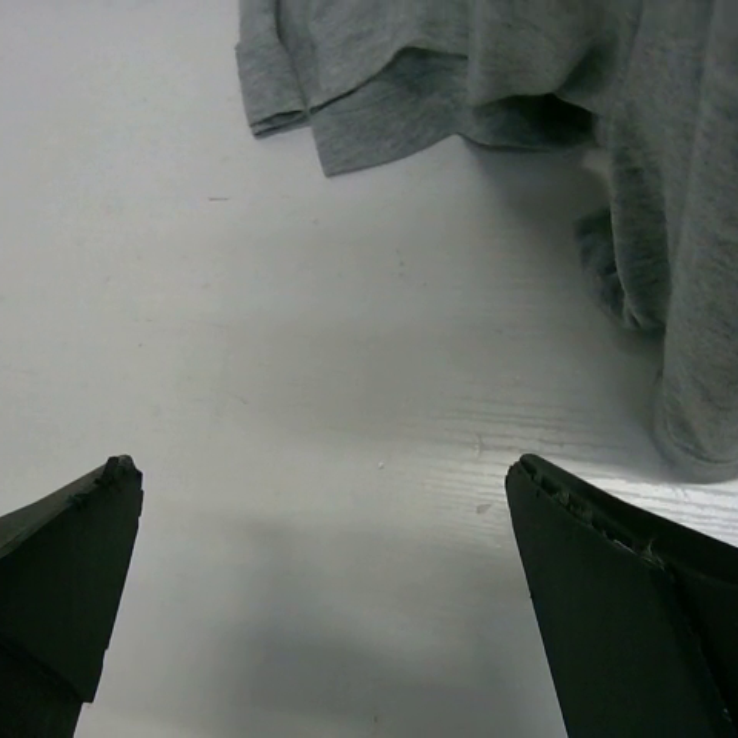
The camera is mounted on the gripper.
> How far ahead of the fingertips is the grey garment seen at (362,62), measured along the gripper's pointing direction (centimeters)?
16.9 cm.
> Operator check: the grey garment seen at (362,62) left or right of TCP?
Right.
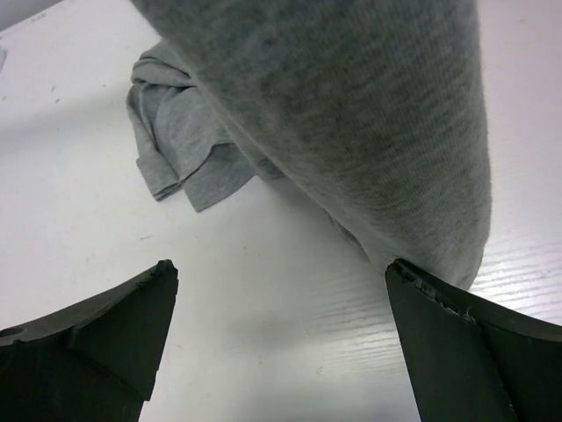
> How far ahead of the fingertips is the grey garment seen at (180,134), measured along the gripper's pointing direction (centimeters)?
16.1 cm.
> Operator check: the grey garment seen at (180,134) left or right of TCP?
Left.
